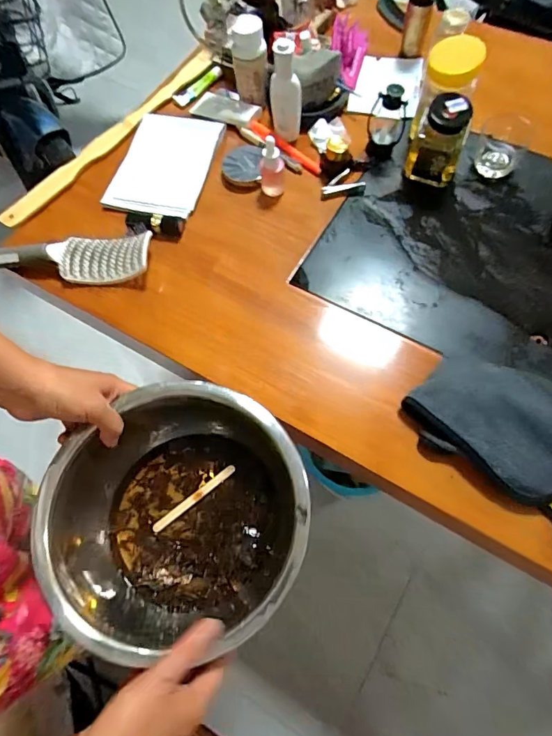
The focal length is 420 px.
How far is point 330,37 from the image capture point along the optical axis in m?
0.744

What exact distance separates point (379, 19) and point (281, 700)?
4.653 feet

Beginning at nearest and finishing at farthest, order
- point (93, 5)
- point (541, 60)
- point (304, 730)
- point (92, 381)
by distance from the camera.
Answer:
point (92, 381)
point (541, 60)
point (304, 730)
point (93, 5)

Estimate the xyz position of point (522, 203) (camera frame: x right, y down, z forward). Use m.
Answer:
(0.347, -0.231, 0.593)

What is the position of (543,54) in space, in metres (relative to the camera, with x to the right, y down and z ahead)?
(0.444, -0.517, 0.710)

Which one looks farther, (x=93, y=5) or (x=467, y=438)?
(x=93, y=5)

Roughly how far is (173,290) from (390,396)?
31.3cm

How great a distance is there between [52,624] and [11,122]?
1.284 metres

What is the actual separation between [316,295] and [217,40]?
449 millimetres

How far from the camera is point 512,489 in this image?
41.7 centimetres

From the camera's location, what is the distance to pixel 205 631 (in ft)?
1.086

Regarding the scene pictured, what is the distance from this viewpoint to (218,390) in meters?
0.441

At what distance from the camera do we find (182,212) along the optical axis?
607mm

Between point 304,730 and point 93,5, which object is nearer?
point 304,730

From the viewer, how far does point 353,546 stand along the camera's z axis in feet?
3.338

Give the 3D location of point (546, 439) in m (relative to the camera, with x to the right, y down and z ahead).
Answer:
(0.278, 0.074, 0.421)

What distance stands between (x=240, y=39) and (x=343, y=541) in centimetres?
101.6

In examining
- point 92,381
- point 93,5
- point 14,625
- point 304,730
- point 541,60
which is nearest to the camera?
point 92,381

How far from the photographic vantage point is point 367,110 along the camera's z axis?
67.6 cm

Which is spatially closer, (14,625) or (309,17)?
(14,625)

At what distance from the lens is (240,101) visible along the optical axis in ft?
2.232

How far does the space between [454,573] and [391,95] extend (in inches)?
38.04

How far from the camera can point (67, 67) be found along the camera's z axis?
1491mm
